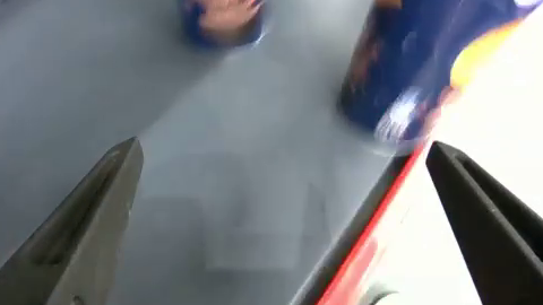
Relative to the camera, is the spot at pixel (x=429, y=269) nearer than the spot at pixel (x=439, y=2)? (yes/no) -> no
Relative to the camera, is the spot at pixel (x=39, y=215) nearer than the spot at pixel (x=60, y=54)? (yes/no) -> yes
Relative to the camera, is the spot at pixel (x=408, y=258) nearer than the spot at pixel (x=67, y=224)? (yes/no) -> no
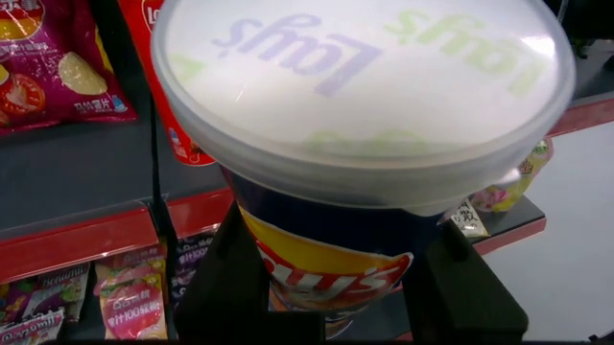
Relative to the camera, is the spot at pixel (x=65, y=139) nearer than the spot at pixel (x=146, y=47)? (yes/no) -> no
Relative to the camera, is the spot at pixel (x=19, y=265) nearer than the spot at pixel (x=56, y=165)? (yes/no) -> yes
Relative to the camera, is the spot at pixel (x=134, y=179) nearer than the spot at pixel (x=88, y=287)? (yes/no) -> yes
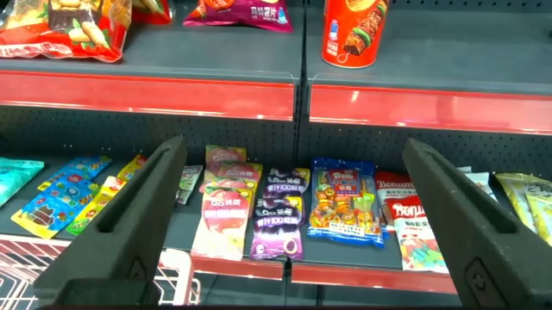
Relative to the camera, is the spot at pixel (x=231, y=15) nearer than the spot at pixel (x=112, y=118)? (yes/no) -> yes
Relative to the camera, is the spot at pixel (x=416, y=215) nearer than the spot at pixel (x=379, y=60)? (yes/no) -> no
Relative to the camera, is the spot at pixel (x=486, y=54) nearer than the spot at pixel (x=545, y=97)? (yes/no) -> no
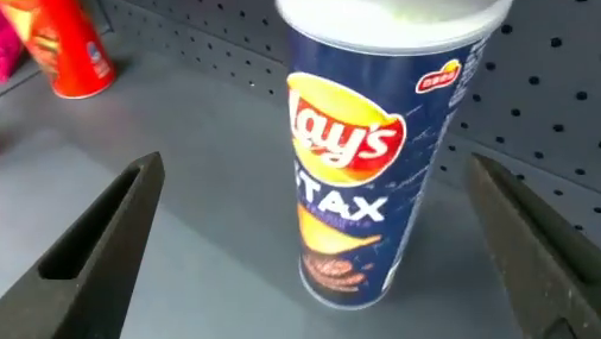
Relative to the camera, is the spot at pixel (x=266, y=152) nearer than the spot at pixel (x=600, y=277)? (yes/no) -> no
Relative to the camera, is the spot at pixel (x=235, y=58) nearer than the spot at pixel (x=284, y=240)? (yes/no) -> no
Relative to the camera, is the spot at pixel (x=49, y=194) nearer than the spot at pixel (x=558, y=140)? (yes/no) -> no
